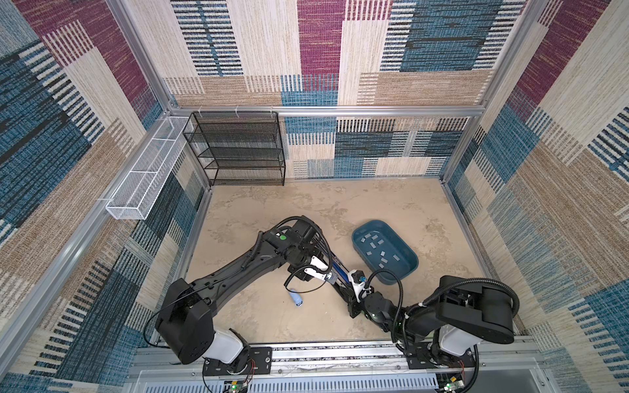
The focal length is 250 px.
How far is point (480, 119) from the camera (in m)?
0.988
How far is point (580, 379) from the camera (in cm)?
64.6
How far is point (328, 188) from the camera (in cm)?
120.4
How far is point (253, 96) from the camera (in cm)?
93.1
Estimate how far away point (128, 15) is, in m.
0.728
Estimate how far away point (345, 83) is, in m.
0.900
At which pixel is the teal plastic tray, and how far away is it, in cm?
(382, 247), 99.3 cm
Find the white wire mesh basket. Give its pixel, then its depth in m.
(131, 199), 0.712 m
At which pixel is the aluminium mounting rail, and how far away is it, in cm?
(320, 366), 74.1 cm
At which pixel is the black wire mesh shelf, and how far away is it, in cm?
(234, 148), 112.3 cm
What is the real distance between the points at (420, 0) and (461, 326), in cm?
85.3
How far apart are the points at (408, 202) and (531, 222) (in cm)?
45.0
